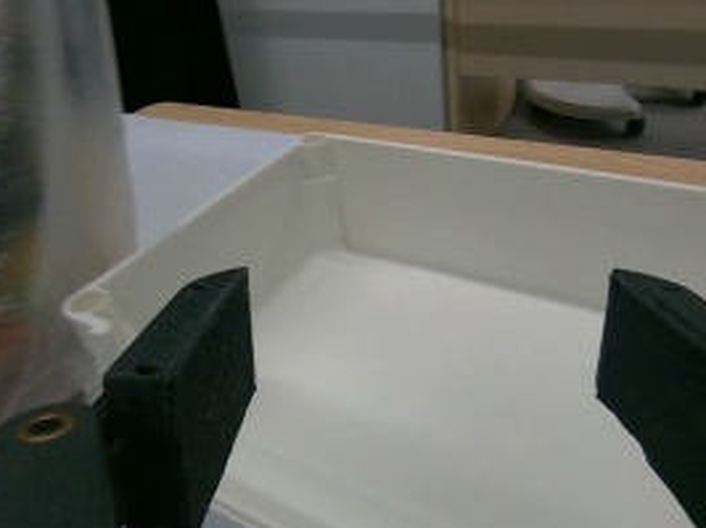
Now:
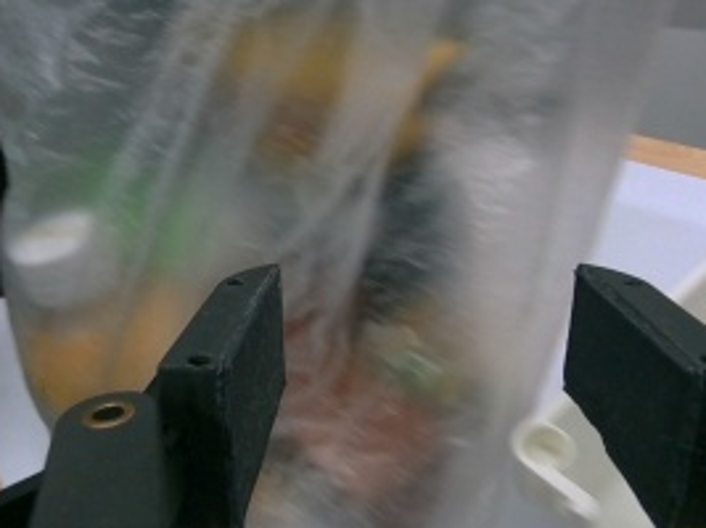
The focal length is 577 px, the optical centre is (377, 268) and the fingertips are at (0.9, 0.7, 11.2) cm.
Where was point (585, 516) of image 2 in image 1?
[99, 333]
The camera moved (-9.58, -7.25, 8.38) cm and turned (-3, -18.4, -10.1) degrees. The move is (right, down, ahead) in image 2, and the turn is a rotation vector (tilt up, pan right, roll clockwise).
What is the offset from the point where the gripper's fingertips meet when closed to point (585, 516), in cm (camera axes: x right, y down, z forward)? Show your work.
In image 1: (99, 333)
Lens distortion: small
Without the rotation = (99, 333) rotated by (3, 18.4, 10.1) degrees = (299, 268)
Parallax in x = 299 − 585 = -286 px
Pixels from centre = 299 − 377 = -78 px
Depth = (focal length × move right − pixels from centre × move ahead) ÷ parallax = (577 × (-9.58) − (-78) × 8.38) ÷ (-286) = (-5527.66 − (-653.64)) ÷ (-286) = -4874.02 ÷ (-286) = 17.0 cm
Right of the camera = (x − centre x) × depth ÷ focal length = (585 − 377) × 17.0 ÷ 577 = 6.1 cm
Down from the camera = (y − centre y) × depth ÷ focal length = (516 − 268) × 17.0 ÷ 577 = 7.3 cm
Offset = (right, down, depth) − fingertips = (6.1, 7.3, 17.0) − (0.9, 0.7, 11.2) = (5.2, 6.6, 5.8) cm
Between the fingers? no
